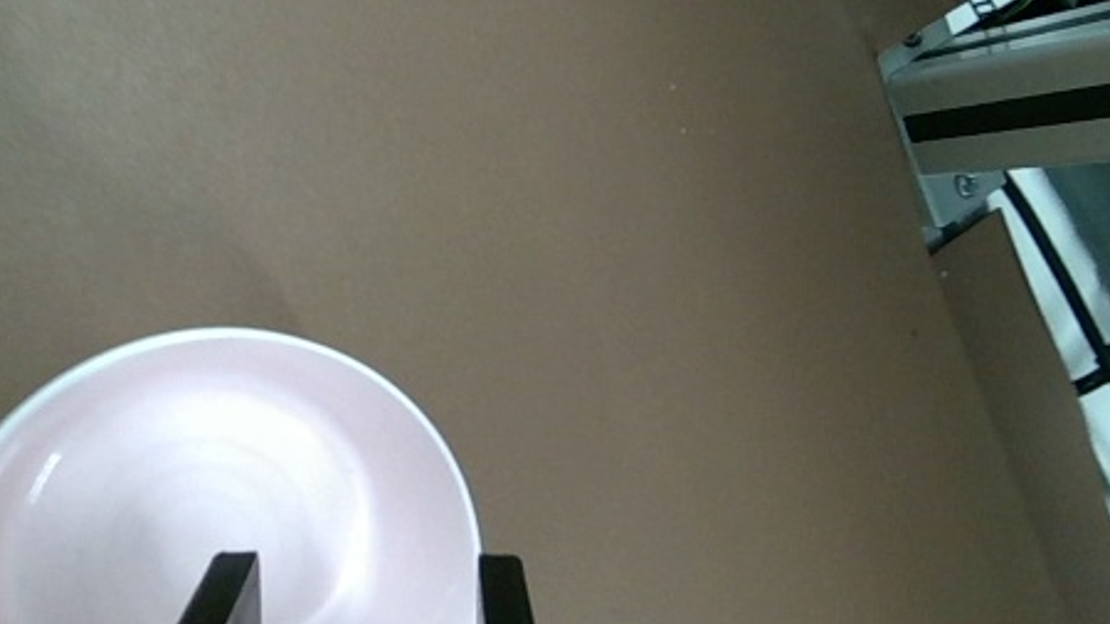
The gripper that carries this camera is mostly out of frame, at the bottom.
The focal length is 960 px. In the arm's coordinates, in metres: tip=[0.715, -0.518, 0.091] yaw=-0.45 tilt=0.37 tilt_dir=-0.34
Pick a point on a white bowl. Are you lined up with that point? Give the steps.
White bowl: at (181, 447)
Going straight down, the gripper lands at: (267, 480)
Gap right in the picture ≈ -0.021 m
Gap up in the picture ≈ 0.010 m
Picture right, in the arm's axes = (cos(yaw), sin(yaw)) = (cos(-0.45), sin(-0.45)) = (0.900, -0.435)
Picture up, in the arm's axes = (-sin(yaw), cos(yaw)) = (0.435, 0.900)
Move = gap right × picture right + gap up × picture up = -0.021 × (0.900, -0.435) + 0.010 × (0.435, 0.900) = (-0.015, 0.018) m
Target = tip + move = (0.715, -0.518) + (-0.015, 0.018) = (0.700, -0.500) m
Length of the move = √((-0.015)² + 0.018²) = 0.023 m
Lined up (within 0.02 m)? 0.023 ≥ 0.02, so no
